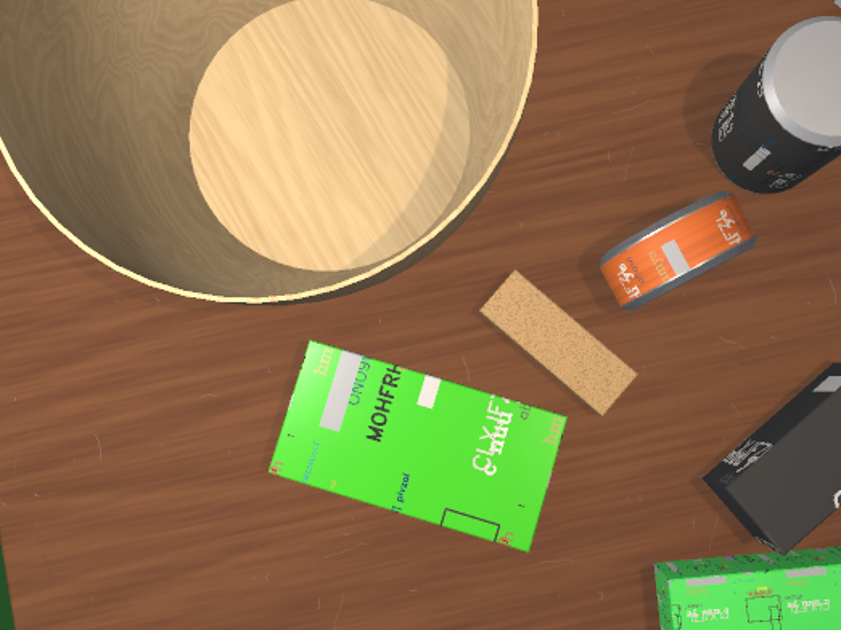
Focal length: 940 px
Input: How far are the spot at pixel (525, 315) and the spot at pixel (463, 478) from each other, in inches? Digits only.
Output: 4
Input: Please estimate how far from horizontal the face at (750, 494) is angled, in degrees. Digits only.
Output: 0
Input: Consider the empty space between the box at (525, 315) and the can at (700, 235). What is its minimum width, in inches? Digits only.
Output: 1
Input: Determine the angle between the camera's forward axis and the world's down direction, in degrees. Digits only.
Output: 7
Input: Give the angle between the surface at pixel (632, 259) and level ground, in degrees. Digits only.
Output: 45
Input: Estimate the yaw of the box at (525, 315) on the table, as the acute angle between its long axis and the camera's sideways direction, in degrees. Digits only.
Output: 41
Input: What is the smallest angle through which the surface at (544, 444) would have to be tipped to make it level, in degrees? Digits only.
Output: 0
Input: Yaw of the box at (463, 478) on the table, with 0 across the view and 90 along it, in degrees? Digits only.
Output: 17
